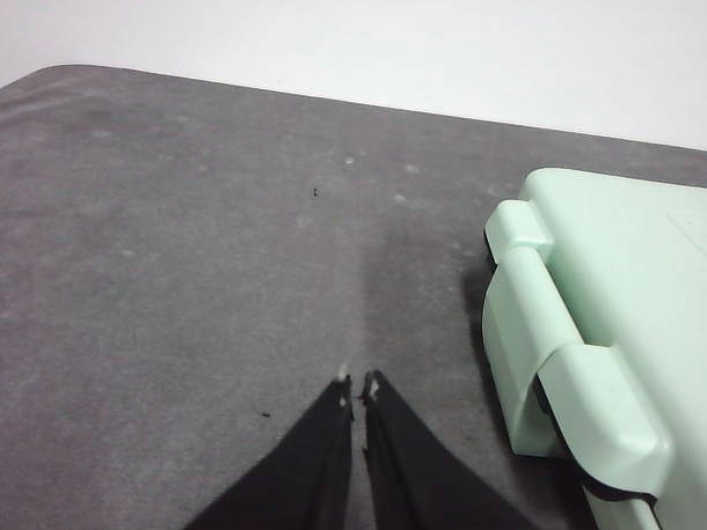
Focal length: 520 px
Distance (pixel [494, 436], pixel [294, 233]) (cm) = 21
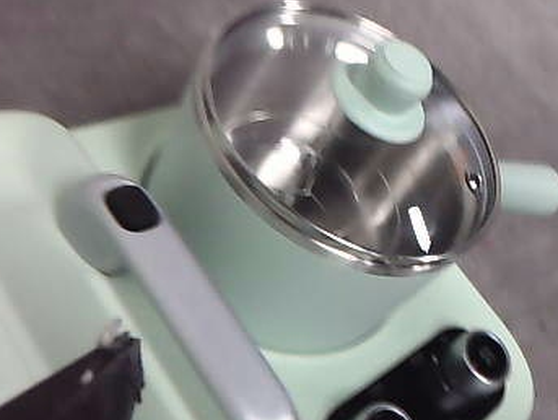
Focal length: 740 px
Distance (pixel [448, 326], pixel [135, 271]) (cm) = 21
